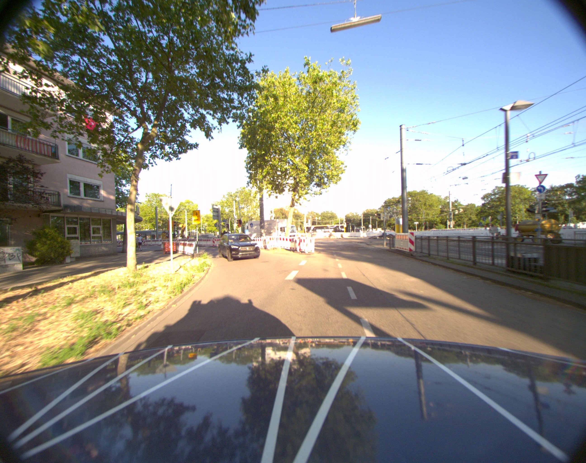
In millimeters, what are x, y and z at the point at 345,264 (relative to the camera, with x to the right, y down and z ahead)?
(2420, 1436, 9756)

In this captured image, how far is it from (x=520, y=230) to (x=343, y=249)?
50.2ft

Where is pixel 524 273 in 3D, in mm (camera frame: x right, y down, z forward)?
(5662, 977, 5049)

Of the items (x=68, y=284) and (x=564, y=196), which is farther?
(x=564, y=196)

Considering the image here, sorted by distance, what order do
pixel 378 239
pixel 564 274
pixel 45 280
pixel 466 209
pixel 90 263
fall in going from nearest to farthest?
pixel 564 274
pixel 45 280
pixel 90 263
pixel 378 239
pixel 466 209

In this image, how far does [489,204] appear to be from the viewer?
61082 millimetres

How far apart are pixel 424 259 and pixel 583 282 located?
5.74 m

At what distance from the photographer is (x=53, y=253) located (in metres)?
11.1

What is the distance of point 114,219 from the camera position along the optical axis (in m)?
16.7

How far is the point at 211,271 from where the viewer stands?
961 centimetres

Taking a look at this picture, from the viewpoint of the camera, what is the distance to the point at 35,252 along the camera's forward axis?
10810 millimetres

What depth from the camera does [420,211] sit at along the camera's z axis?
78730mm

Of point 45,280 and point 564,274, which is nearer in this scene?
point 564,274

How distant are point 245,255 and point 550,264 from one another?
1082 cm

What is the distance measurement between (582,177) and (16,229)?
166 ft

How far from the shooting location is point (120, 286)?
5.77 meters

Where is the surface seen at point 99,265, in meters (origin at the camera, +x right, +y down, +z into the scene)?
(-11.10, 1.81, 11.71)

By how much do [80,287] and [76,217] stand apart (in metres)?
11.8

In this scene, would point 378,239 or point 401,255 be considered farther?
point 378,239

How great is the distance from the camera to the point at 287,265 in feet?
33.8

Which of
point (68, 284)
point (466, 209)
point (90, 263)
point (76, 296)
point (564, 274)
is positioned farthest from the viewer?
point (466, 209)

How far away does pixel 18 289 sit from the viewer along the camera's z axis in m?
6.73

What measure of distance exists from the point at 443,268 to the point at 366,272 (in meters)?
2.63
